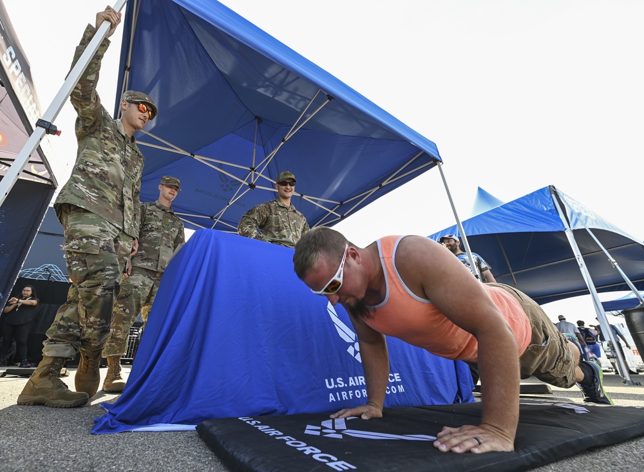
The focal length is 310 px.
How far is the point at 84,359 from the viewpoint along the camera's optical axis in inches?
72.1

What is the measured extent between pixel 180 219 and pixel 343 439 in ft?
9.45

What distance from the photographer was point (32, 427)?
1.12 metres

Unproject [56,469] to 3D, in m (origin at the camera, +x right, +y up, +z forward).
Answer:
(-0.64, -0.56, 0.74)

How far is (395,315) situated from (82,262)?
5.30 feet

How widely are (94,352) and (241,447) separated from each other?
1549 millimetres

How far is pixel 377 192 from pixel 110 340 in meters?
3.63

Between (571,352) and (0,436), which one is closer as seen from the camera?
(0,436)

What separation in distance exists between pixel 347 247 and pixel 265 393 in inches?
30.5

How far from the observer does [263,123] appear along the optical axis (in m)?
4.14

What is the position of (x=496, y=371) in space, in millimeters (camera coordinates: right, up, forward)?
(473, -366, 835)

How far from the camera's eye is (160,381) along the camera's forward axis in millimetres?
1260

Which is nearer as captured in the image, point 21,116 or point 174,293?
point 174,293

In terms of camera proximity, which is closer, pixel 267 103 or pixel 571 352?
pixel 571 352

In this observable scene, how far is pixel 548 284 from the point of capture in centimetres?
897

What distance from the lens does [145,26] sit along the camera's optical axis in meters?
2.71

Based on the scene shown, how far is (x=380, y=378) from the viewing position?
4.28ft

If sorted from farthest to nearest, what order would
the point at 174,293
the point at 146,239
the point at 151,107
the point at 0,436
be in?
the point at 146,239, the point at 151,107, the point at 174,293, the point at 0,436

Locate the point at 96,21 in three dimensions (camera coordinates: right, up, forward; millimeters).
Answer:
(-1186, 1130, 1628)

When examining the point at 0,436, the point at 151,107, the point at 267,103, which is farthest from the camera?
the point at 267,103

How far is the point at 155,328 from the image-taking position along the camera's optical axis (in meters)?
1.59

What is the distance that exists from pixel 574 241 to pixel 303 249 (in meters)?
5.76

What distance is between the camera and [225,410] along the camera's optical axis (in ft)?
4.15
